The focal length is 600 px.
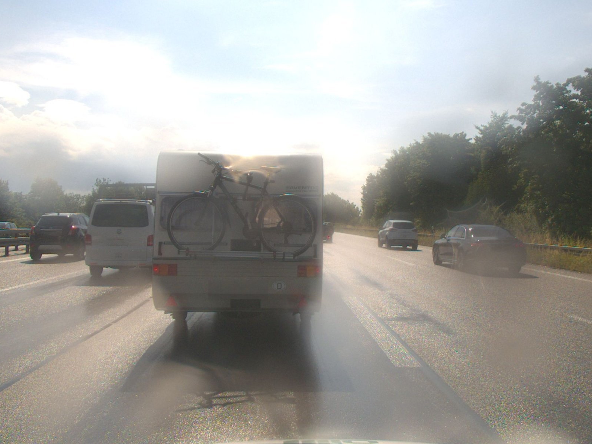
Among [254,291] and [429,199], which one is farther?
[429,199]

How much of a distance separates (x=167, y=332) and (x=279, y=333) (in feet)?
4.61

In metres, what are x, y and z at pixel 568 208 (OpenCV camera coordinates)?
(12.77, -0.58, 27.98)

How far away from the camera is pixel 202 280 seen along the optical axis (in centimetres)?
728

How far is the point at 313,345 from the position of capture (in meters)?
7.43

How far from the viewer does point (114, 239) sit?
49.3 feet

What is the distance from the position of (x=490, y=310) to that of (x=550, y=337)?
248cm

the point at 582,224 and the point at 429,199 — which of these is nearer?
the point at 582,224

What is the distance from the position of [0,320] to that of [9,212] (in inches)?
2947

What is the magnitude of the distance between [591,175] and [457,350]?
2387 cm

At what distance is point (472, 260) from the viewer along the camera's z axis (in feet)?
61.3

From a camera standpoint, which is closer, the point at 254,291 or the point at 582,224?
the point at 254,291

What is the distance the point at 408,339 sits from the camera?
26.4ft

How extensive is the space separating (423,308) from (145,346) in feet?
17.8

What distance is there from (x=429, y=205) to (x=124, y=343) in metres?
53.8

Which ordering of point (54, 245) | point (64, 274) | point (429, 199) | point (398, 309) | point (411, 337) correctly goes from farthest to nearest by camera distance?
1. point (429, 199)
2. point (54, 245)
3. point (64, 274)
4. point (398, 309)
5. point (411, 337)

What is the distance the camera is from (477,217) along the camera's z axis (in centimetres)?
4345

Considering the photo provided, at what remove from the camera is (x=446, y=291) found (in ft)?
43.9

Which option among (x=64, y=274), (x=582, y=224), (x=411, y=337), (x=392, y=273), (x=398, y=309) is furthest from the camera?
(x=582, y=224)

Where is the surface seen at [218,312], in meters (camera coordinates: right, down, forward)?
(-0.99, 1.10, 7.63)

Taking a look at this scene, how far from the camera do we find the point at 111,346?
7.26 metres

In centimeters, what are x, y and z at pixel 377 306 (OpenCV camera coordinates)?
(154, 152, 1125)

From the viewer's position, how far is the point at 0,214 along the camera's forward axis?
74758mm
